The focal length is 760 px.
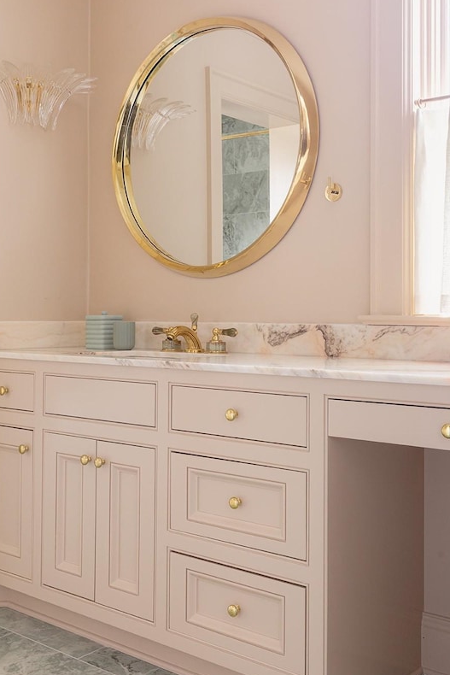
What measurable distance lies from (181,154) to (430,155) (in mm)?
939

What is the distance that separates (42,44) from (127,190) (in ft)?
2.12

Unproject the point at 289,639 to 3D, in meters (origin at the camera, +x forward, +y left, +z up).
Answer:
(1.79, -0.15, -0.70)

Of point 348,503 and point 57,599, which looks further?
point 57,599

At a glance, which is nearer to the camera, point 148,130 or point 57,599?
point 57,599

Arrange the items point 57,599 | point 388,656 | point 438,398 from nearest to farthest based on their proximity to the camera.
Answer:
1. point 438,398
2. point 388,656
3. point 57,599

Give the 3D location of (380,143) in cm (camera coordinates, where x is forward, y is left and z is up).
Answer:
(221, -45, 56)

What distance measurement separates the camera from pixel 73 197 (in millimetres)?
2999

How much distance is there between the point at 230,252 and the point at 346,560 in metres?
1.15

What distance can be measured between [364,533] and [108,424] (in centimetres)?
79

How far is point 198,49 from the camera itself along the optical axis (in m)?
2.65

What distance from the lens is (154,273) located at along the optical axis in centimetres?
283

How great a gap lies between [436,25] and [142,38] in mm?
1176

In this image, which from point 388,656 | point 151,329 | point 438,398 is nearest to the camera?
point 438,398

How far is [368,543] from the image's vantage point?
1873 millimetres

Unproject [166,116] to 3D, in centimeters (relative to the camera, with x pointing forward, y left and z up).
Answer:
(276, 21, 81)

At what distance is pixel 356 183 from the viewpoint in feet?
7.47

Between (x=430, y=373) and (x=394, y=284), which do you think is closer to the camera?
(x=430, y=373)

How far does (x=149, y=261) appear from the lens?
284cm

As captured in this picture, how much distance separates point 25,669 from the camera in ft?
6.99

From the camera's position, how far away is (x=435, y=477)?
6.93 feet

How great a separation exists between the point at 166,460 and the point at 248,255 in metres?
0.79

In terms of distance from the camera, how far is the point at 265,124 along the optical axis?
8.08 ft
